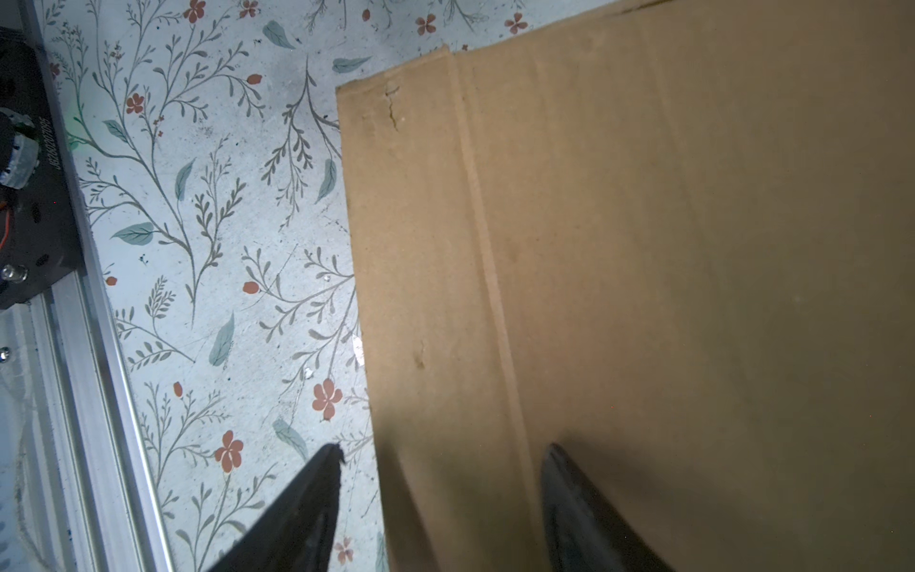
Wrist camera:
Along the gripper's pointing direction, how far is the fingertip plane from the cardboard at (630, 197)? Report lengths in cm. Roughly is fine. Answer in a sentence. The gripper's remaining advance to be level with the cardboard at (630, 197) is 5 cm.
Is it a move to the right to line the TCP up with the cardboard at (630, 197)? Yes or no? yes
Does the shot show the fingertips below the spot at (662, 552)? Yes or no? No.
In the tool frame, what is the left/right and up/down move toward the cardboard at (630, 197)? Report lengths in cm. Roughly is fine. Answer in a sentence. The alignment correction needed for the cardboard at (630, 197) in the end effector's frame is 7 cm right and 6 cm up.
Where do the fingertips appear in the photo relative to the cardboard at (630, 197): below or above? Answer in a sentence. In the photo, the fingertips are below the cardboard at (630, 197).
